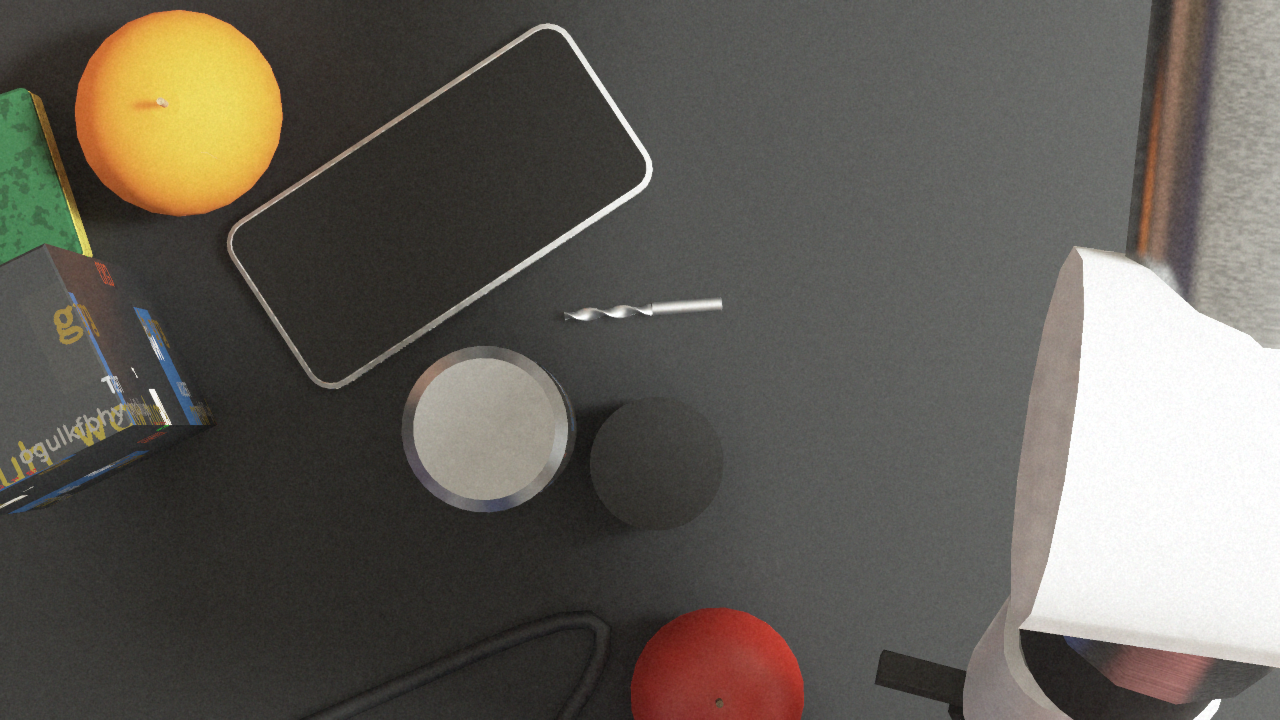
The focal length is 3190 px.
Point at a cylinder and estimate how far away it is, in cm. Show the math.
Position in the image: (656, 463)
Edge pixels: (609, 510), (703, 416)
Size in the image = √((703 − 609)² + (510 − 416)²) = 133 px
Physical size ≈ 4.6 cm
Distance from the camera = focal length × physical size ÷ size in the image = 3190 × 4.6 ÷ 133 = 110.3 cm
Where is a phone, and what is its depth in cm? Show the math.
Position in the image: (439, 206)
Edge pixels: (270, 317), (608, 95)
Size in the image = √((608 − 270)² + (317 − 95)²) = 404 px
Physical size ≈ 14.4 cm
Distance from the camera = focal length × physical size ÷ size in the image = 3190 × 14.4 ÷ 404 = 113.7 cm
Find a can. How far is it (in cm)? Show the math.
Position in the image: (488, 428)
Edge pixels: (413, 386), (560, 474)
Size in the image = √((560 − 413)² + (474 − 386)²) = 171 px
Physical size ≈ 5.4 cm
Distance from the camera = focal length × physical size ÷ size in the image = 3190 × 5.4 ÷ 171 = 100.7 cm
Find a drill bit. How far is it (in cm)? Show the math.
Position in the image: (649, 309)
Edge pixels: (565, 315), (721, 303)
Size in the image = √((721 − 565)² + (315 − 303)²) = 156 px
Physical size ≈ 5.6 cm
Distance from the camera = focal length × physical size ÷ size in the image = 3190 × 5.6 ÷ 156 = 114.5 cm
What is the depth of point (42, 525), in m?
1.142
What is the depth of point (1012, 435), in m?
1.142
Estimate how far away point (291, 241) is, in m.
1.136
